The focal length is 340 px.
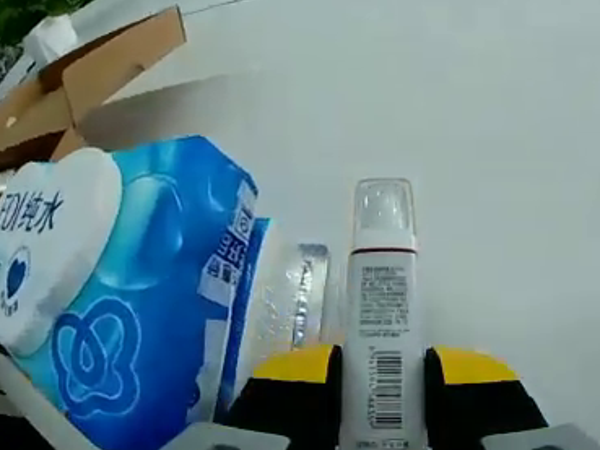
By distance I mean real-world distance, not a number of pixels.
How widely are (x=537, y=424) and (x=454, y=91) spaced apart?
0.23 m

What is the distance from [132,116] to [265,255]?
296 mm

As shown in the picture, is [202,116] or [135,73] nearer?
[135,73]

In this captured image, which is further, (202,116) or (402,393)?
(202,116)

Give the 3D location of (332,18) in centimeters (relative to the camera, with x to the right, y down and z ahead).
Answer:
(2.6, -21.9, 31.9)

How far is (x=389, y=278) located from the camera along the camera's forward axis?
109 millimetres

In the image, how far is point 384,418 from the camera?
0.09 meters

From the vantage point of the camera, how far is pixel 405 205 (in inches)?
4.85

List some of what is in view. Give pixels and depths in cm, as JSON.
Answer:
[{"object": "white table", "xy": [524, 75], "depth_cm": 21.2}, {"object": "slim white bottle", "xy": [382, 319], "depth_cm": 10.4}]

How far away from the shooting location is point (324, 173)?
22.2 centimetres

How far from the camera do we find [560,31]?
0.23 m

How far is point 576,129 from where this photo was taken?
17.7 cm

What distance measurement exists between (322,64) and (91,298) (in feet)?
0.88

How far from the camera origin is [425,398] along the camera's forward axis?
3.56 inches

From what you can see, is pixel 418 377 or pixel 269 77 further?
pixel 269 77

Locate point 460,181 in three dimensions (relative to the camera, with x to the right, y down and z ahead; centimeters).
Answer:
(9.6, -2.6, 18.9)

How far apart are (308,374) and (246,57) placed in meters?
0.32

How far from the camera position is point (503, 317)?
0.15 metres
